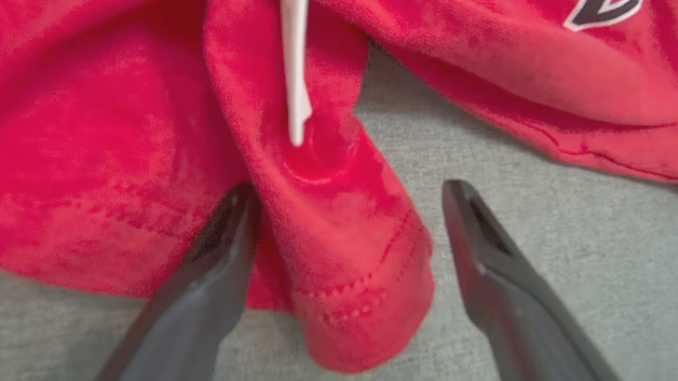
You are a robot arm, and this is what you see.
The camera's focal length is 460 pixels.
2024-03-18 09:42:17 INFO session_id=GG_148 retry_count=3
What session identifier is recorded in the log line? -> The recorded session identifier is GG_148.
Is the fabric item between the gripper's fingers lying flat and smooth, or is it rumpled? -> The fabric item is rumpled.
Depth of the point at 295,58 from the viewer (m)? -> 0.090 metres
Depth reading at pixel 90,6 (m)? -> 0.081 metres
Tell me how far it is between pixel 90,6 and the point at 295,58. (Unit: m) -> 0.038 metres
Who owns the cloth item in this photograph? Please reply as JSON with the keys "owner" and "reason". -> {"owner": null, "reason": "The photograph does not show who owns the item."}
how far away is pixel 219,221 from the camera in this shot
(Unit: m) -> 0.090 metres
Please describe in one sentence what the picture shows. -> The picture shows a red garment with a white cord-like strip lying on a grey fabric surface, with the two dark fingers of a gripper in the foreground.
